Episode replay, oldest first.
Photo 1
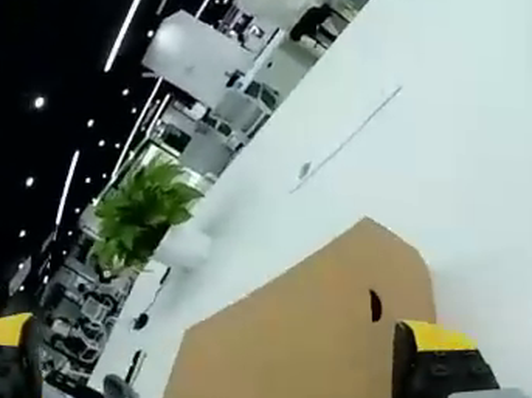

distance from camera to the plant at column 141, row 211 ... 82 centimeters.
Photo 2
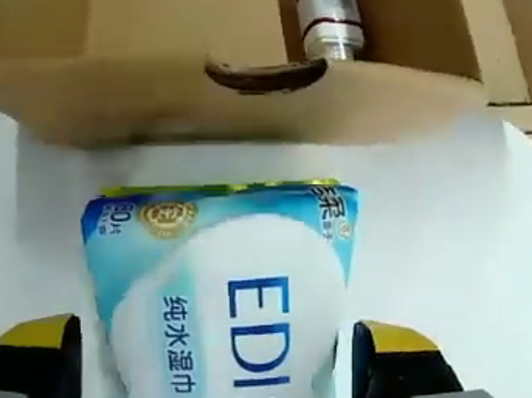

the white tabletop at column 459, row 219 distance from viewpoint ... 19 centimeters.
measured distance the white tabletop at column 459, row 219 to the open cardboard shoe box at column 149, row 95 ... 20 centimeters.
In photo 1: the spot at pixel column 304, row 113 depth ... 85 centimeters.
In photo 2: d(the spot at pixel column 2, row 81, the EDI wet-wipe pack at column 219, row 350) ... 9 centimeters.
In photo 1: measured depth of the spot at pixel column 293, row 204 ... 60 centimeters.
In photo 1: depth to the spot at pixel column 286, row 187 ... 68 centimeters.
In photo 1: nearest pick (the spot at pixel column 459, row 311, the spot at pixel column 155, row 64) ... The spot at pixel column 459, row 311.
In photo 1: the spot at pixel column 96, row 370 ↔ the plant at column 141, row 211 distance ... 107 centimeters.
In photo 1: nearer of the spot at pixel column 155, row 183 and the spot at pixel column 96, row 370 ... The spot at pixel column 155, row 183.
